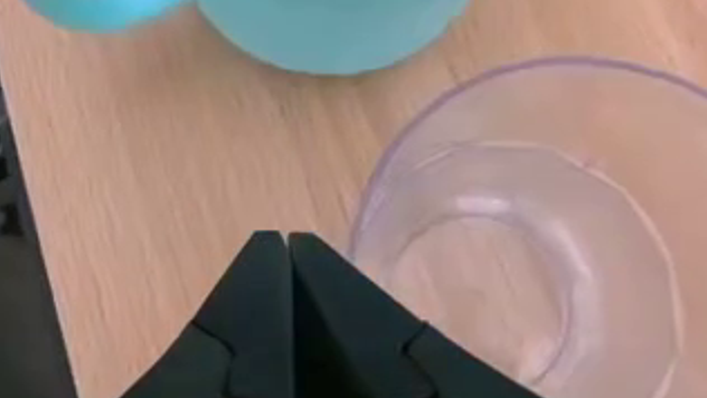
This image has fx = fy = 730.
Looking at this photo, what's the depth of the surface at (506, 264) in inches? 7.8
Find the distance between the surface at (638, 133) and the camera. Report lengths in inches. 8.1
Can you measure the surface at (229, 325) to the surface at (658, 282) in inches? 6.1
